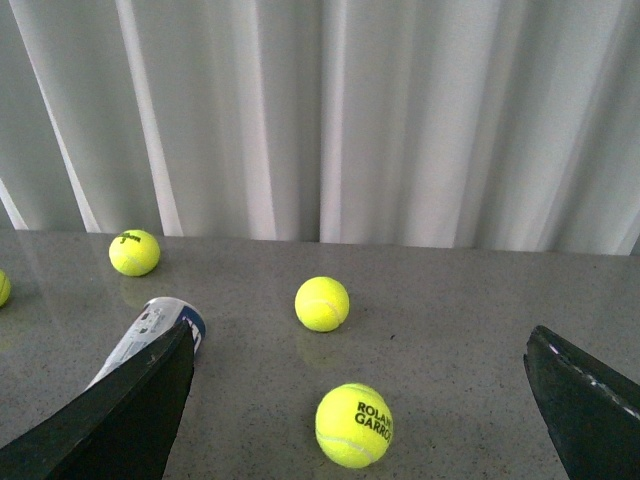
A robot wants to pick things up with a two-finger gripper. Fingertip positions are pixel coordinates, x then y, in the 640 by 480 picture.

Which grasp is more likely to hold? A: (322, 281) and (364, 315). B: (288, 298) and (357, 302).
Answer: B

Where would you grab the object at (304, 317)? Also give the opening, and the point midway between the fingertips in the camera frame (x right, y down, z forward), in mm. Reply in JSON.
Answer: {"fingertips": [[287, 301], [356, 314]], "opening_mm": 89, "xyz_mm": [1, 77, 490]}

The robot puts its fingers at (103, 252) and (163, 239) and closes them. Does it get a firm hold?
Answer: No

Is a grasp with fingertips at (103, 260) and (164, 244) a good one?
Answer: Yes

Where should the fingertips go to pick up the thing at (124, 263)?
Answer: [[104, 261], [166, 247]]

